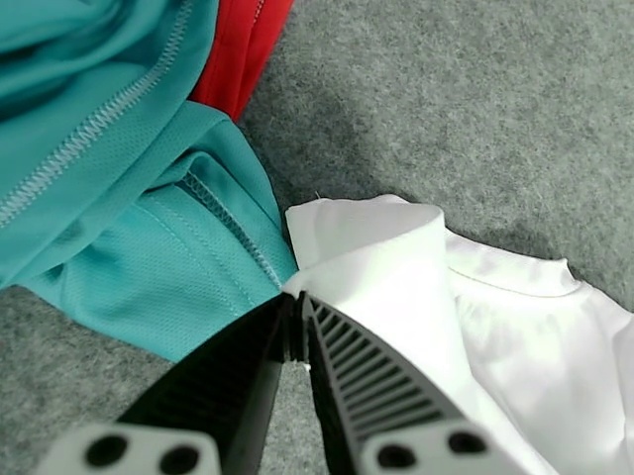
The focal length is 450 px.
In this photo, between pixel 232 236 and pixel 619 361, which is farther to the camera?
pixel 619 361

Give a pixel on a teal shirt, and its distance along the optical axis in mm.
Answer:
(110, 168), 133 mm

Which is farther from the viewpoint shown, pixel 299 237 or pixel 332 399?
pixel 299 237

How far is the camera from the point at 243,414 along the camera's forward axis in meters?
0.085

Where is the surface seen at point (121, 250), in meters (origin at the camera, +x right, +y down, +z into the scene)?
(-0.062, 0.006, 0.147)

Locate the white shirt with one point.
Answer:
(396, 268)

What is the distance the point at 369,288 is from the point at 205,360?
0.240 ft

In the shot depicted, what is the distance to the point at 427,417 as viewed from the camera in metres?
0.084

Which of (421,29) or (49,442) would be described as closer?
(49,442)

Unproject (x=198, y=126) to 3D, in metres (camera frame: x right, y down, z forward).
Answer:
(-0.036, -0.035, 0.146)

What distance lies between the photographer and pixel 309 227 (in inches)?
6.62

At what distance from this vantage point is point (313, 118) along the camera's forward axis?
7.49 inches

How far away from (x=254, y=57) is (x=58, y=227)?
0.097 meters

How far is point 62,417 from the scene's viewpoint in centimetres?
15.9

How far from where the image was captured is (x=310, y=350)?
0.117 metres

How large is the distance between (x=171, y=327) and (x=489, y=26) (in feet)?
0.656

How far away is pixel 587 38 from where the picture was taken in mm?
240

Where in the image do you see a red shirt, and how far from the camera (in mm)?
(239, 50), 172 mm

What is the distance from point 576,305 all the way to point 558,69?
120mm

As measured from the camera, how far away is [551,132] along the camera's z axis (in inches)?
9.11
